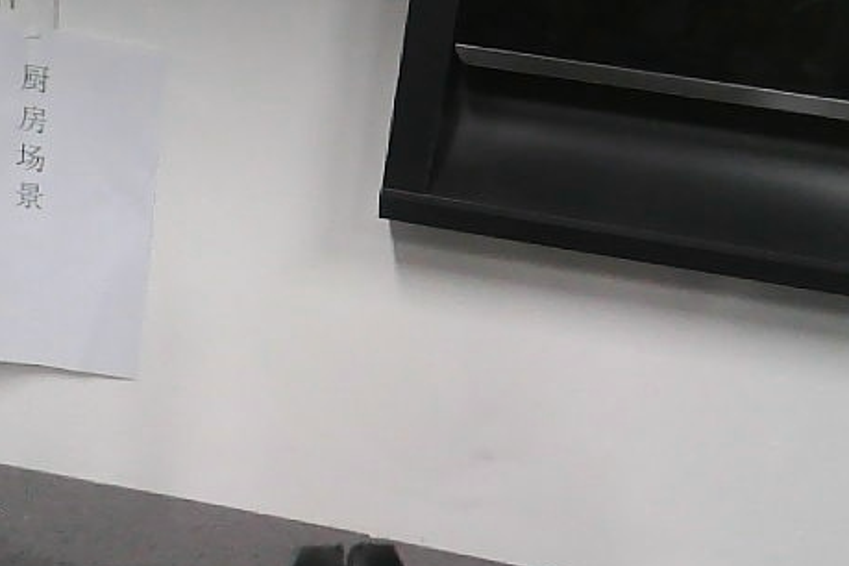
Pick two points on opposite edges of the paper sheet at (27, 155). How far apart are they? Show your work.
Physical size ≈ 27.8 cm
Edge pixels: (14, 362), (35, 39)
Size in the image = √((35 − 14)² + (362 − 39)²) = 324 px
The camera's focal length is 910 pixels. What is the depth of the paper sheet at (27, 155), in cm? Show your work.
Distance from the camera = focal length × physical size ÷ size in the image = 910 × 27.8 ÷ 324 = 78.1 cm
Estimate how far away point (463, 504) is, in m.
0.838
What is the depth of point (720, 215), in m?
0.691
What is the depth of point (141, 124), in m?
0.766
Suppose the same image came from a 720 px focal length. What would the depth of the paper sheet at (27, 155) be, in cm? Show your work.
Distance from the camera = focal length × physical size ÷ size in the image = 720 × 27.8 ÷ 324 = 61.8 cm
